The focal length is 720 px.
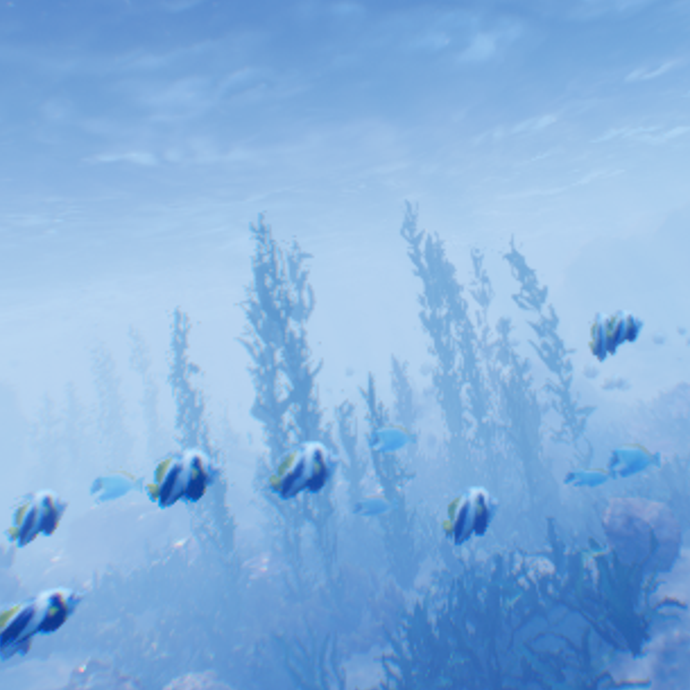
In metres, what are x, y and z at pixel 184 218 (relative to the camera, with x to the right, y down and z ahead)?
(-7.02, -5.98, 33.69)

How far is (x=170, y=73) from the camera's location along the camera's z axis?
675 inches

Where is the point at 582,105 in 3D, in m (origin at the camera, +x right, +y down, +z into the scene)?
(9.19, -9.30, 25.87)

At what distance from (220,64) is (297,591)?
11.9 metres

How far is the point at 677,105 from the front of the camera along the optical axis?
93.3 feet

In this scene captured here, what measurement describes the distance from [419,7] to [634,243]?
110 feet

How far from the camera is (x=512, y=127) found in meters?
27.5

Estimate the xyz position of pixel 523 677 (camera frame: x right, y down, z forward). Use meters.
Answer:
(2.39, 4.17, 9.96)

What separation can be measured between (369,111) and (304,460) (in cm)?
1674

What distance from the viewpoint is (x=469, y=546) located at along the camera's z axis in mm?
17434

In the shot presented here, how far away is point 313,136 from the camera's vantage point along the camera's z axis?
24.2 m

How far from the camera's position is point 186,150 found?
2346cm

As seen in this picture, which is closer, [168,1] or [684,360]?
[168,1]

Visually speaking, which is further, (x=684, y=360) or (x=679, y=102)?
(x=684, y=360)

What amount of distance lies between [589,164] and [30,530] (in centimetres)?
3713

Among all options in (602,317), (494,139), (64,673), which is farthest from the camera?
(494,139)

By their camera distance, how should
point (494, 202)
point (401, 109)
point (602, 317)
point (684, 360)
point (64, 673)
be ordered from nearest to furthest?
point (602, 317) < point (64, 673) < point (401, 109) < point (684, 360) < point (494, 202)

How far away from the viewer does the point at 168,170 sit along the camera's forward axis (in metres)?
25.5

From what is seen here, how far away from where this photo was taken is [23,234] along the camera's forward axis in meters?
31.2

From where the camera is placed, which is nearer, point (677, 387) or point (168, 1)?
point (168, 1)

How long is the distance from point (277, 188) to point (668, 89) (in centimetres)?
1670

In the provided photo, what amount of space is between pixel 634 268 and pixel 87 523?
33.6 m

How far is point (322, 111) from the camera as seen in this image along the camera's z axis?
21.7 metres
